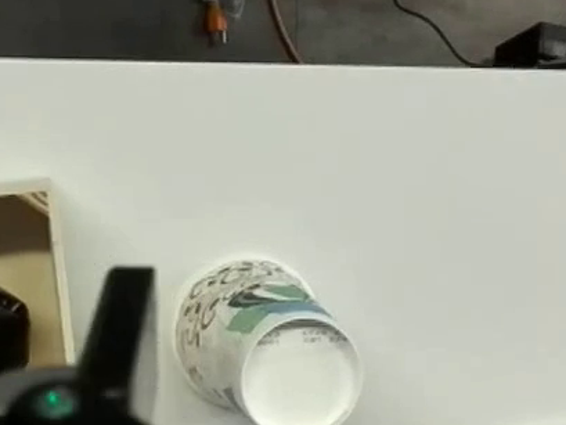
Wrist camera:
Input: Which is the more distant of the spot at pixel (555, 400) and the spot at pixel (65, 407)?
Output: the spot at pixel (555, 400)
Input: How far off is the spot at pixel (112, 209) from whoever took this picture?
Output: 22.5in
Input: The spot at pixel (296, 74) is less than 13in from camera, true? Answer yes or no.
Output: no
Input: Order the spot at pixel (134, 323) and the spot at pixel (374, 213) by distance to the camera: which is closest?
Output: the spot at pixel (134, 323)
